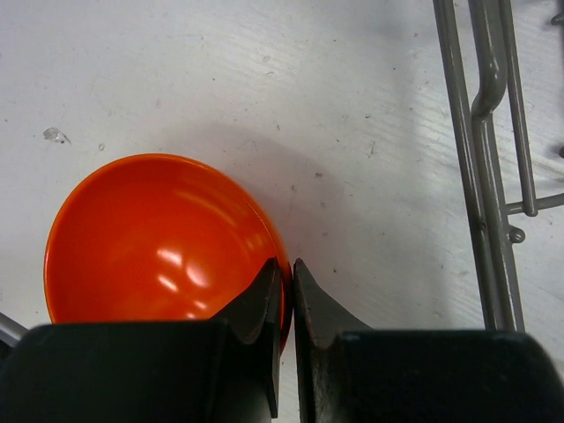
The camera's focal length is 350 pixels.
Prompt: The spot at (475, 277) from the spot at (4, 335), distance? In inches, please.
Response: 12.2 inches or so.

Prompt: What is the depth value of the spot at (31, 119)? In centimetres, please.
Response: Somewhere near 21.9 centimetres.

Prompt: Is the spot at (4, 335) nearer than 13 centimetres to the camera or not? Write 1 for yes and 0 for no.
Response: 0

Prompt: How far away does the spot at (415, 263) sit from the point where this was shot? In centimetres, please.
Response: It's about 17.8 centimetres away.

